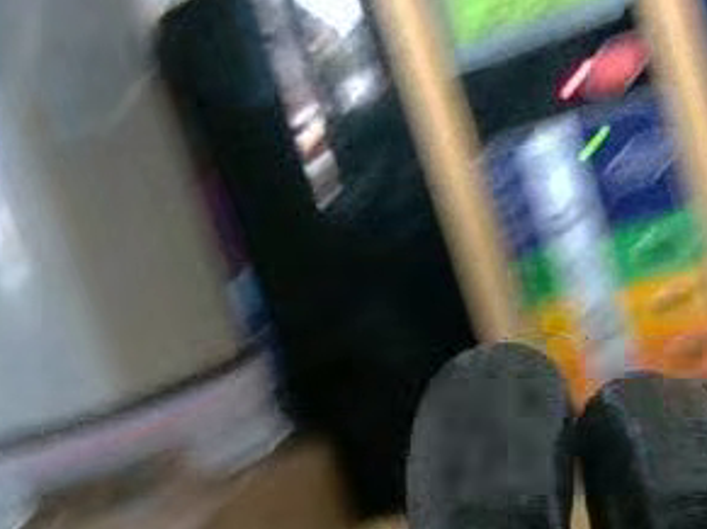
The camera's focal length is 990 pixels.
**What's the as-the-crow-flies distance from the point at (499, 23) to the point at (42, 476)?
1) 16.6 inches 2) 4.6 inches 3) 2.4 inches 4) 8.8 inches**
4)

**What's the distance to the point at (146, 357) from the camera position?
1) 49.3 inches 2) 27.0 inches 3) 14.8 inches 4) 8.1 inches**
3)

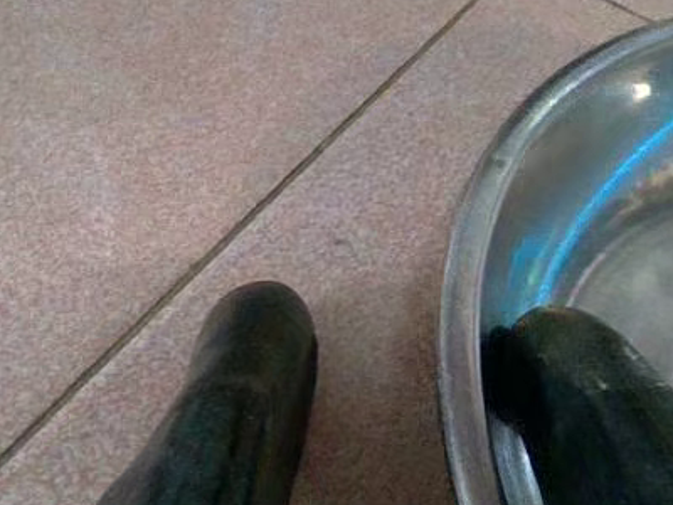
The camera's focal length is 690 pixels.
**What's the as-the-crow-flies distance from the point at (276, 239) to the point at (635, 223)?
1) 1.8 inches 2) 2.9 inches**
2)

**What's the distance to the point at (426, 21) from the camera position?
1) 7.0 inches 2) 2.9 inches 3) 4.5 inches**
1)

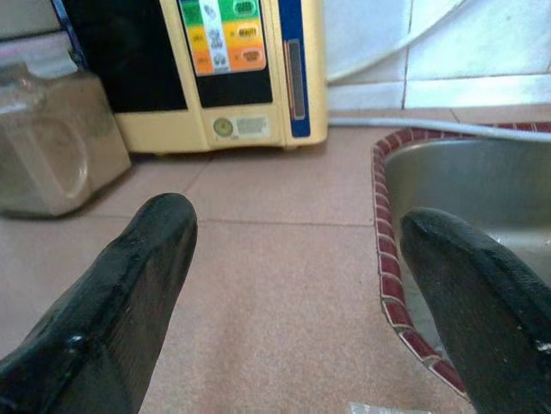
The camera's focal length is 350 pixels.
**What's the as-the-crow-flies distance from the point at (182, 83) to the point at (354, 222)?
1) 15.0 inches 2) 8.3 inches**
2)

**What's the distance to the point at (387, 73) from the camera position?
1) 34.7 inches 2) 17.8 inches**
2)

